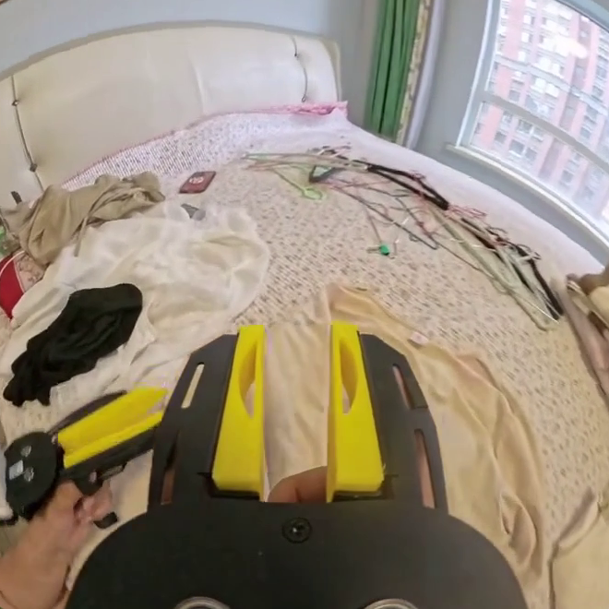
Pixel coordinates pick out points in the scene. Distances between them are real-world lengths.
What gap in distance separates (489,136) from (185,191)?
100.70 inches

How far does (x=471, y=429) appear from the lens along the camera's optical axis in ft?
1.156

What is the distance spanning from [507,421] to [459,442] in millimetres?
126

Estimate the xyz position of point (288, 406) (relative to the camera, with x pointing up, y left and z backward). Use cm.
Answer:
(-15.3, 2.4, -37.2)

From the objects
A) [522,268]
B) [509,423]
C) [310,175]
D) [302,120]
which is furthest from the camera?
[302,120]

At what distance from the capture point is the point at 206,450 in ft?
0.201

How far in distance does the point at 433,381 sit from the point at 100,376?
0.551 m

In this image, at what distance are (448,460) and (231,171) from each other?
1136 millimetres

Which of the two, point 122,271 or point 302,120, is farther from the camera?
point 302,120

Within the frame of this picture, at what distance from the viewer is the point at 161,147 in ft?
2.892

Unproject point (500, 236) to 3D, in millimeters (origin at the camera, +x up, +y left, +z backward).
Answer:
(253, -685, -754)

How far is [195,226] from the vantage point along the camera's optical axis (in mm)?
584

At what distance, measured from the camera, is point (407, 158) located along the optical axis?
50.24 inches

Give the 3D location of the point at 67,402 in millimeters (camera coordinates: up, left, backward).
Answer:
(-136, 353, -270)

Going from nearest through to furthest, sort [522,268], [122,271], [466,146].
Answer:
[122,271], [522,268], [466,146]

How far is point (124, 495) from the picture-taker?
0.807 feet

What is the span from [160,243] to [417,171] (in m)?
1.182

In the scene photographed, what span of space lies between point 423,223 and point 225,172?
77.1 cm

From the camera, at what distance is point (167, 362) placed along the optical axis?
0.373 metres

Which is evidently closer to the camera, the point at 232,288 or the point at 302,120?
the point at 232,288

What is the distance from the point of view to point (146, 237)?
0.506m

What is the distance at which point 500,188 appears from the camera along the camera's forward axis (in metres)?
1.773

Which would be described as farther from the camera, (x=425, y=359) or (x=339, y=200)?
(x=339, y=200)
